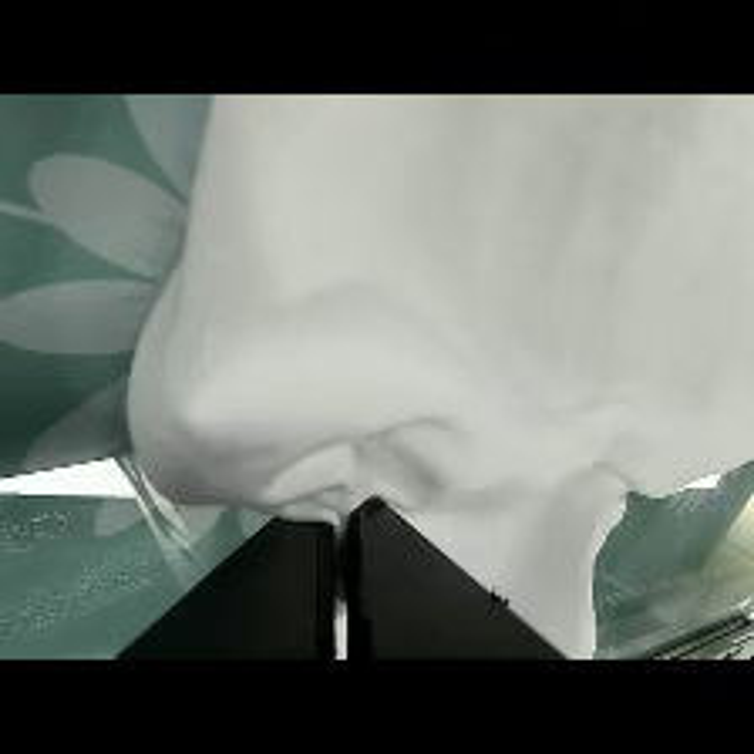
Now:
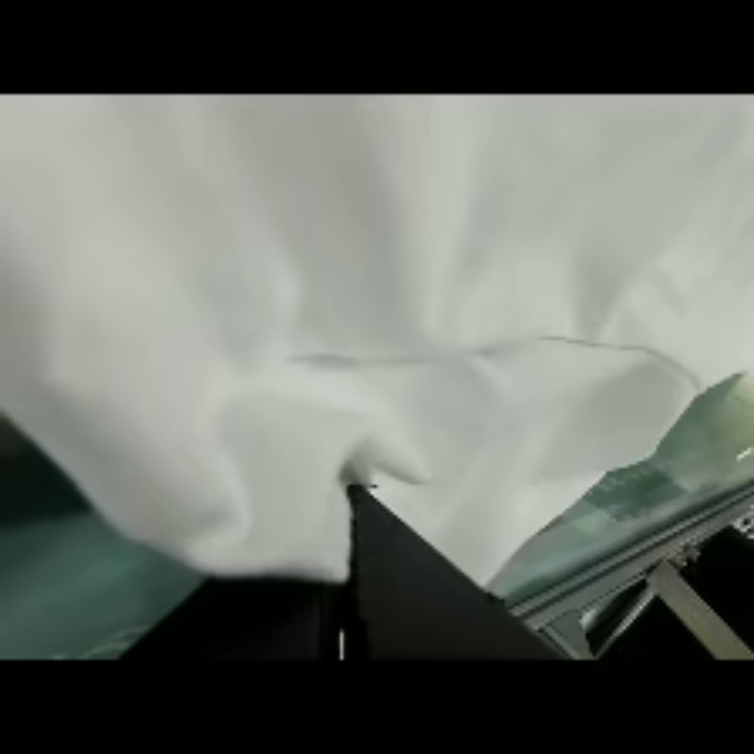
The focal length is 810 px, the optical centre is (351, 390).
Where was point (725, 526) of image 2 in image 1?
[710, 660]
